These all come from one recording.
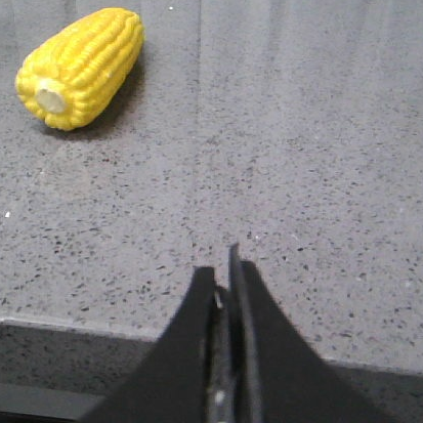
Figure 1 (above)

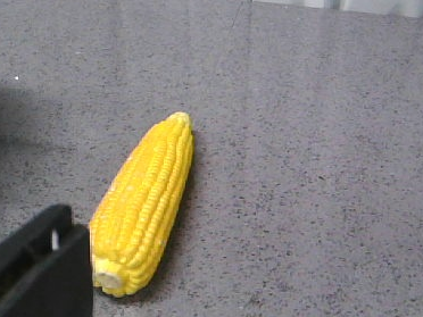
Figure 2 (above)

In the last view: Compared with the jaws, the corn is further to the left in the image.
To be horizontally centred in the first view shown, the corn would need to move right.
